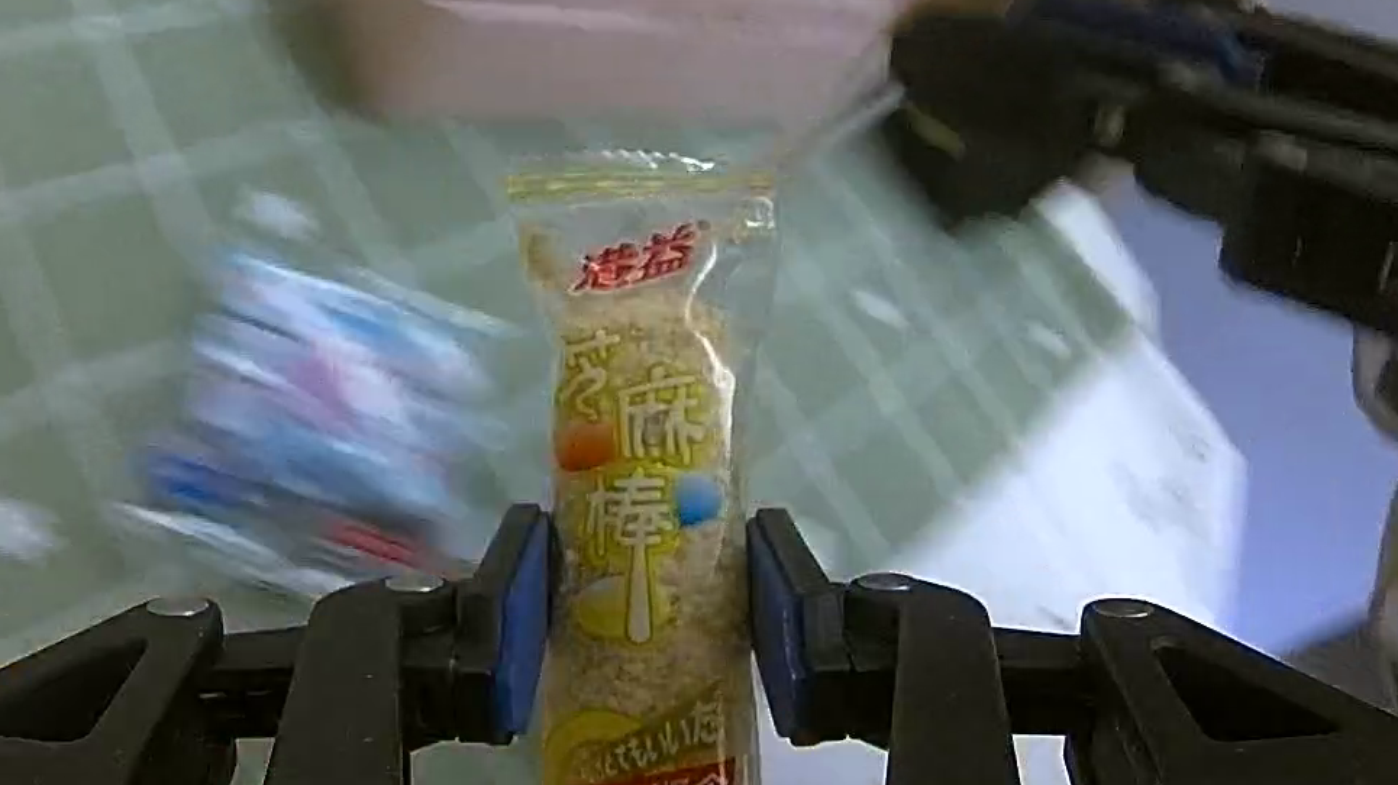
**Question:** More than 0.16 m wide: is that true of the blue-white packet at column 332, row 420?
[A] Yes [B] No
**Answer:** [B]

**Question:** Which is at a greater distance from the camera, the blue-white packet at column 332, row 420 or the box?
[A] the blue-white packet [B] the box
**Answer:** [B]

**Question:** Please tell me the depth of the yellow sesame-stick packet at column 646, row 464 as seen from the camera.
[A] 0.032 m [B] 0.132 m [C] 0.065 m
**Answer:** [B]

